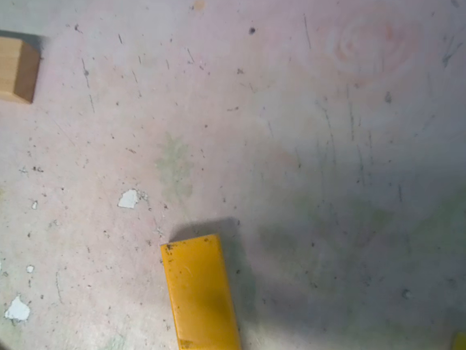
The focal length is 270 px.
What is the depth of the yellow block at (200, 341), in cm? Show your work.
True size ≈ 2.9 cm
Edge pixels: (178, 346), (238, 335)
Apparent size = √((238 − 178)² + (346 − 335)²) = 61 px
Depth = focal length × true size ÷ apparent size = 270 × 2.9 ÷ 61 = 12.8 cm
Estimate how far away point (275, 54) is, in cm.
14.4
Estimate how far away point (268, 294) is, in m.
0.142
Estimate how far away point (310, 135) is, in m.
0.140
